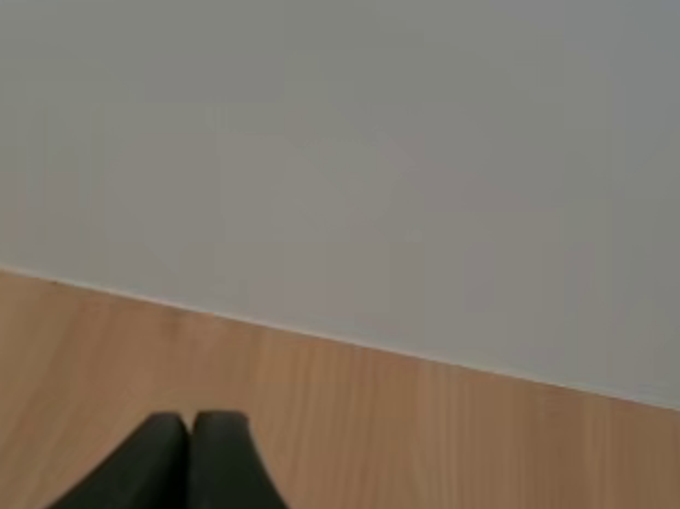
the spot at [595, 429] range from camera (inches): 17.0
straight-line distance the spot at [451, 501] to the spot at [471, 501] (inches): 0.4
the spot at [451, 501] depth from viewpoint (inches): 15.4
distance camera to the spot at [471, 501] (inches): 15.5
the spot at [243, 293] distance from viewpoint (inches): 17.4
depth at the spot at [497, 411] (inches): 17.0
